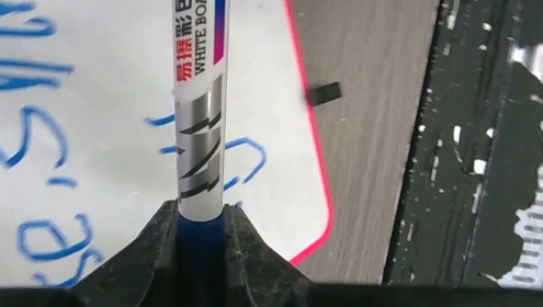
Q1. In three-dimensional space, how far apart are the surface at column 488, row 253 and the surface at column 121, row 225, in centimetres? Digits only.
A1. 32

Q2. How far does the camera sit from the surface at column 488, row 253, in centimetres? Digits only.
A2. 43

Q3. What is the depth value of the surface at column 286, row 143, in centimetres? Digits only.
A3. 35

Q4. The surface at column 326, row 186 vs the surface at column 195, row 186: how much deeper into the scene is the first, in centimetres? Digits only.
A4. 29

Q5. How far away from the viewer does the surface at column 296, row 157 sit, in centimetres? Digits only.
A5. 36

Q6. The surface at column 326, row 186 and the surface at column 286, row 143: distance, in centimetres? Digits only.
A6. 6

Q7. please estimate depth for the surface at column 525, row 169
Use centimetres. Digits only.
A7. 42

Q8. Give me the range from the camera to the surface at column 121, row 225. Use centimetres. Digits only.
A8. 24

